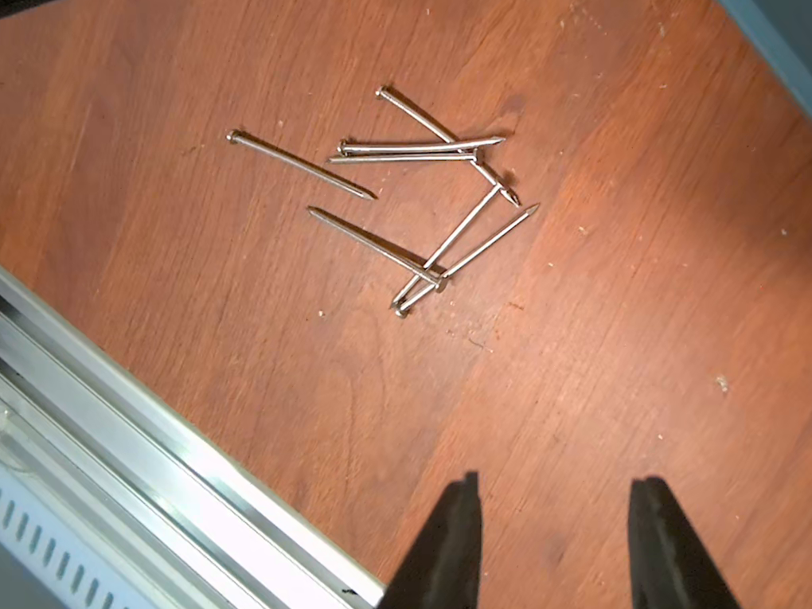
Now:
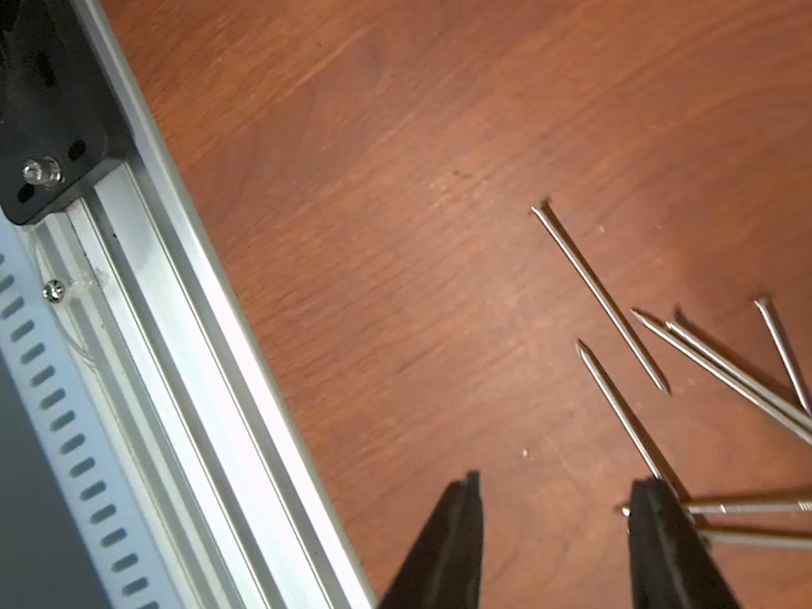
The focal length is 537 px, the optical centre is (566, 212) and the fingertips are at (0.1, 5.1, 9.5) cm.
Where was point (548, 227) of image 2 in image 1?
[252, 145]
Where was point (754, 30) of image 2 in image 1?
out of view
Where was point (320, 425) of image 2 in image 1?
[194, 401]
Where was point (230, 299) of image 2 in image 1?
[102, 356]
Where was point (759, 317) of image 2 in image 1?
[392, 105]
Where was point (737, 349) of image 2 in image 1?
[394, 136]
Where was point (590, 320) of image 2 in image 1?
[307, 187]
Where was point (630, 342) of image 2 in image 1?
[336, 182]
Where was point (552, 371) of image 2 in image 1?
[305, 240]
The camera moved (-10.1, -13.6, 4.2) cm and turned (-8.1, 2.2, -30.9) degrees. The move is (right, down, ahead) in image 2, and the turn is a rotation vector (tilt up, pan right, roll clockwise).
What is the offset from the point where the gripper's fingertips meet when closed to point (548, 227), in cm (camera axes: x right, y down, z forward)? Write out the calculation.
Match in image 1: (252, 145)
Lens distortion: small
Corrected for the turn = (252, 145) rotated by (8.1, -2.2, 30.9) degrees = (314, -104)
Disparity in y = -104 − 227 = -331 px
Pixels from centre = -104 − 212 = -316 px
Depth = (focal length × move down − pixels from centre × move ahead) ÷ disparity = (537 × (-13.6) − (-316) × 4.2) ÷ (-331) = (-7303.2 − (-1327.2)) ÷ (-331) = -5976 ÷ (-331) = 18.1 cm
Right of the camera = (x − centre x) × depth ÷ focal length = (548 − 566) × 18.1 ÷ 537 = -0.6 cm
Down from the camera = (y − centre y) × depth ÷ focal length = (227 − 212) × 18.1 ÷ 537 = 0.5 cm
From the fingertips = (right, down, depth) − fingertips = (-0.6, 0.5, 18.1) − (0.1, 5.1, 9.5) = (-0.7, -4.6, 8.6) cm
Between the fingers? no
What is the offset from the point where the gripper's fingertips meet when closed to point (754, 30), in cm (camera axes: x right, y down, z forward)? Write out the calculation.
Match in image 1: out of view, so can't triangulate
Depth ≈ 16.4 cm
Right of the camera ≈ 5.8 cm
Down from the camera ≈ -5.2 cm
From the fingertips = (right, down, depth) − fingertips = (5.8, -5.2, 16.4) − (0.1, 5.1, 9.5) = (5.7, -10.3, 6.9) cm
Between the fingers? no
